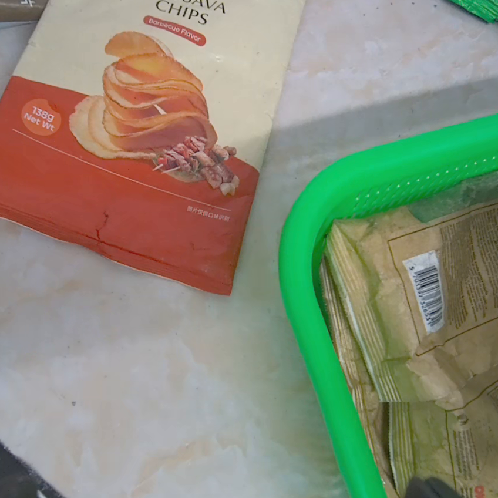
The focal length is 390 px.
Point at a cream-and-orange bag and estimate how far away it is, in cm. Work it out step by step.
Location: (119, 150)
Edges: (30, 42), (271, 125)
Size in pixels = √((271 - 30)² + (125 - 42)²) = 255 px
True size ≈ 18.7 cm
Depth = focal length × true size / size in pixels = 390 × 18.7 / 255 = 28.6 cm
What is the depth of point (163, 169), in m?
0.283
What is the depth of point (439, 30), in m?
0.365
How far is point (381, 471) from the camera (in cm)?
24.7
